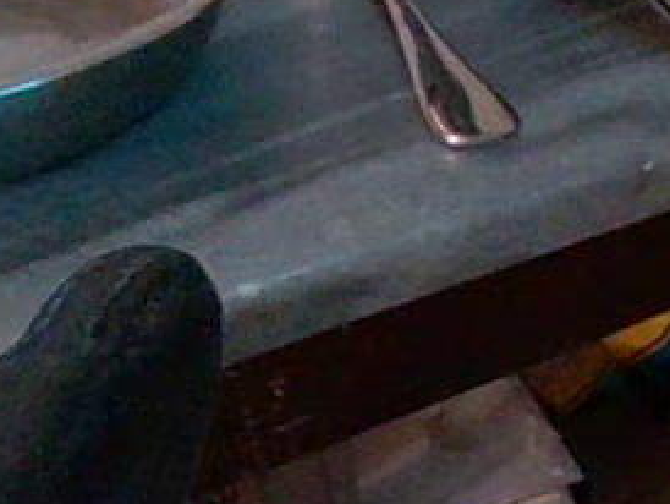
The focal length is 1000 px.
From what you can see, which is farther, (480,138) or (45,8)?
(45,8)

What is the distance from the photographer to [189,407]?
0.09m

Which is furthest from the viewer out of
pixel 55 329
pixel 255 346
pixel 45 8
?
pixel 45 8

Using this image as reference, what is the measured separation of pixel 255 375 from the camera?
0.612 ft

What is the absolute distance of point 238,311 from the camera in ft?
0.59

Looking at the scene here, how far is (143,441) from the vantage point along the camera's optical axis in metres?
0.08

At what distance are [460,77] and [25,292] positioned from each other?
10.6cm

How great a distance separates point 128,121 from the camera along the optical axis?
210 millimetres

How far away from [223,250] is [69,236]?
0.03m

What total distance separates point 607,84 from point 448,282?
69 mm

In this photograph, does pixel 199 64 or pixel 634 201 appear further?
pixel 199 64

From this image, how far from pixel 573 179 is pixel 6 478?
0.510 ft

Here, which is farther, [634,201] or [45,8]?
[45,8]

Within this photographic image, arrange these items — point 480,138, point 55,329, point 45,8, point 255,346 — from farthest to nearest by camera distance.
point 45,8 > point 480,138 > point 255,346 > point 55,329

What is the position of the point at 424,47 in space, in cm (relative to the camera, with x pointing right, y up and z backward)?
(2.1, 4.9, -23.9)

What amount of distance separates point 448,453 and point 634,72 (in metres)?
0.53

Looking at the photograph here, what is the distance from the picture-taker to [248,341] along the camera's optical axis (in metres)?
0.18

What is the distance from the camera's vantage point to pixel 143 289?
3.54 inches

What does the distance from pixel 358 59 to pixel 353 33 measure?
0.01m

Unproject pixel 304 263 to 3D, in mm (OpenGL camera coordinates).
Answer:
(-6, -2, -188)

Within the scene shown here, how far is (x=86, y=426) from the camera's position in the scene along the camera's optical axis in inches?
2.88

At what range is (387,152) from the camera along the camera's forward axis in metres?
0.21

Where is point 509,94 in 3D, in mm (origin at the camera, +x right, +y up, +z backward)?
(40, 36, -225)
